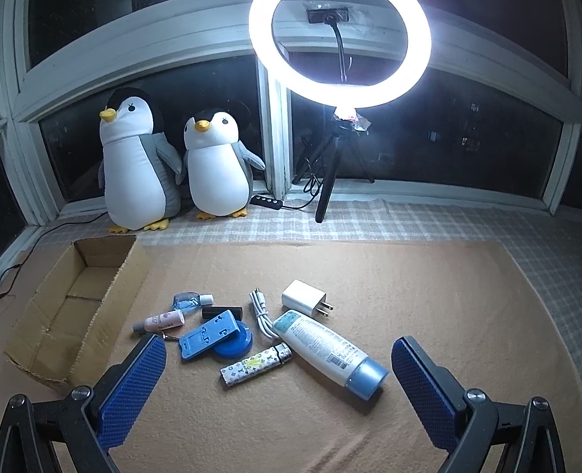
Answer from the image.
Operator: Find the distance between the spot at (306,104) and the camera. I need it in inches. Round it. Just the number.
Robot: 20
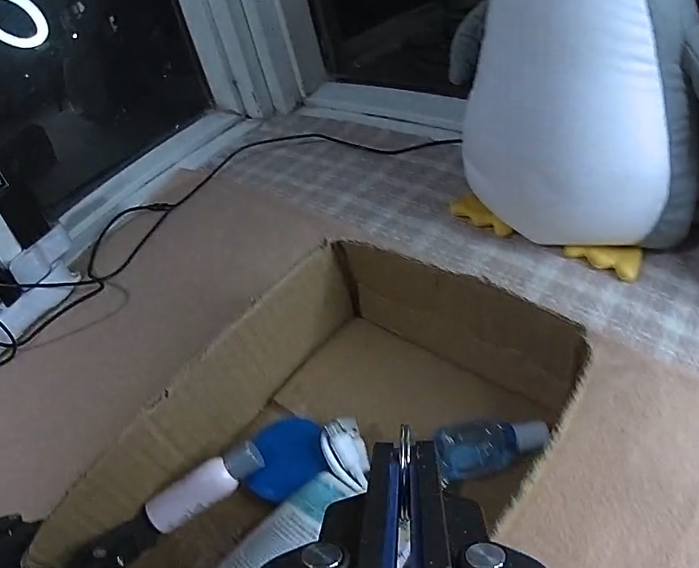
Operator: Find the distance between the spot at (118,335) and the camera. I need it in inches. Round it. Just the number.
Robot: 15
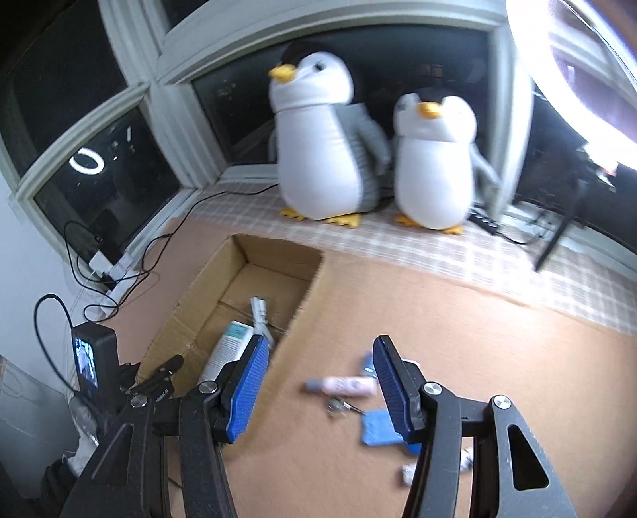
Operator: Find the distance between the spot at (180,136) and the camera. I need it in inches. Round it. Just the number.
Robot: 20
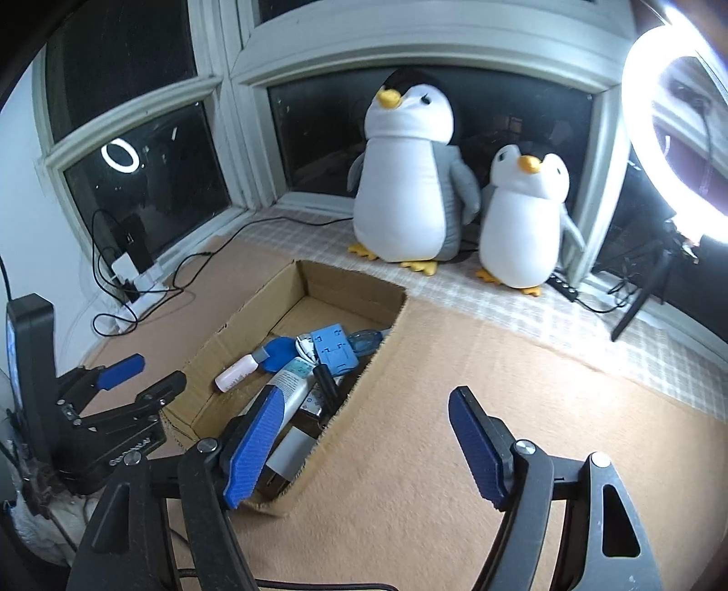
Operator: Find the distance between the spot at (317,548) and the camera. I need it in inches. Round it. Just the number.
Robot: 7
